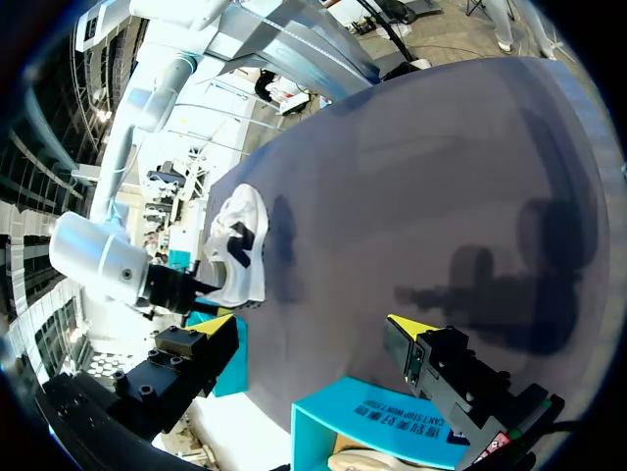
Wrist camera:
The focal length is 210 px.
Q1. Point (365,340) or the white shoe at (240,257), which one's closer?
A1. The nearer one is point (365,340).

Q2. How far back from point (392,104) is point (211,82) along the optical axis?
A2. The gap is 198.4cm.

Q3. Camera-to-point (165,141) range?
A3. It's about 340.3cm away.

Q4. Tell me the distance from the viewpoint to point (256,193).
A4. Somewhere near 45.6cm.

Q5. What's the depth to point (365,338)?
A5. Roughly 33.8cm from the viewpoint.

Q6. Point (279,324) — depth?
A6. It's about 51.4cm away.

